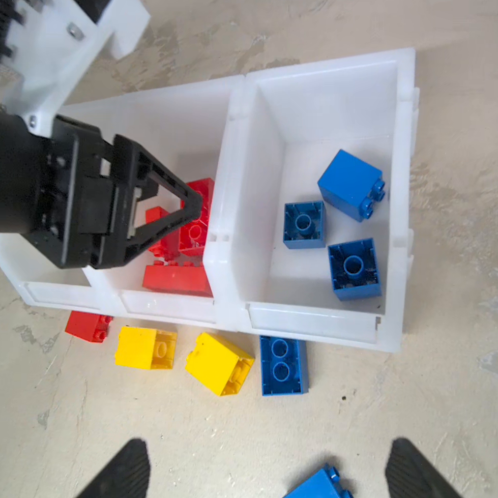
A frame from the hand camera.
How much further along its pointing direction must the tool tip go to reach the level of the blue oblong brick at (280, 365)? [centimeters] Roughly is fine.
14
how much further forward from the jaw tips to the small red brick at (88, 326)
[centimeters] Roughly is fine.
22
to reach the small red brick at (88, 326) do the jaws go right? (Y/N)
N
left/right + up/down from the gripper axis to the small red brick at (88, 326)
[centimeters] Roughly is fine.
18 to the left, 11 down
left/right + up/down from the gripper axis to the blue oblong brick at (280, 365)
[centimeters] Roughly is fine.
1 to the right, 9 down
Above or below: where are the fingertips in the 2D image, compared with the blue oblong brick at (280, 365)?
below
